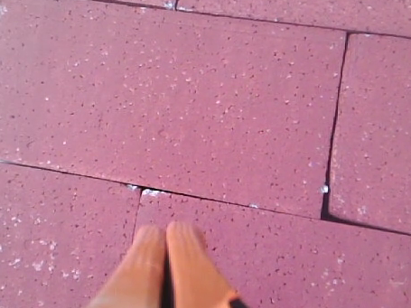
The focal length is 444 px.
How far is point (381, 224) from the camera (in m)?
0.262
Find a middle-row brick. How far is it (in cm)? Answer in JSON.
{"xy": [163, 104], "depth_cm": 29.1}
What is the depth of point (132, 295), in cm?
8.1
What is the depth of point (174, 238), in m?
0.105
